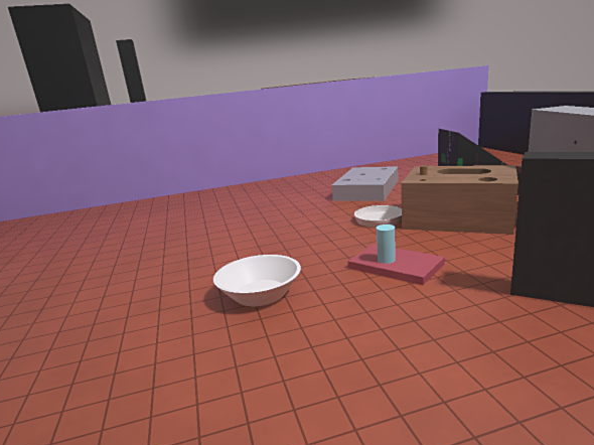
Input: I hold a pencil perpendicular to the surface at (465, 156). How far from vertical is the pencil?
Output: 90 degrees
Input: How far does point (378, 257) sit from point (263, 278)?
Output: 13.3 centimeters
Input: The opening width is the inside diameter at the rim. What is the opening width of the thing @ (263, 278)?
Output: 8.5 centimeters
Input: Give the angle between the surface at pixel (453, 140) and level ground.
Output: 90 degrees
